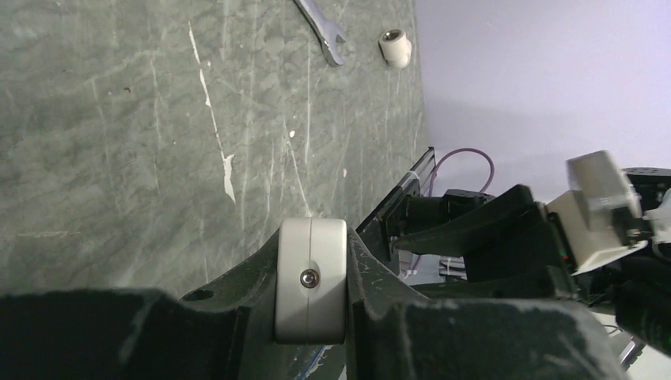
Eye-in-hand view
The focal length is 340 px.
- Which has the larger distance to the camera, point [133, 57] or point [537, 34]?
- point [537, 34]
- Given point [183, 250] and point [508, 147], return the one farther from the camera.
- point [508, 147]
- Let me know the depth of point [82, 47].
- 0.152 metres
- Tell me the distance from the camera to point [277, 124].
- 0.278 metres
- Estimate the true distance between point [160, 146] and point [277, 124].
- 0.108 metres
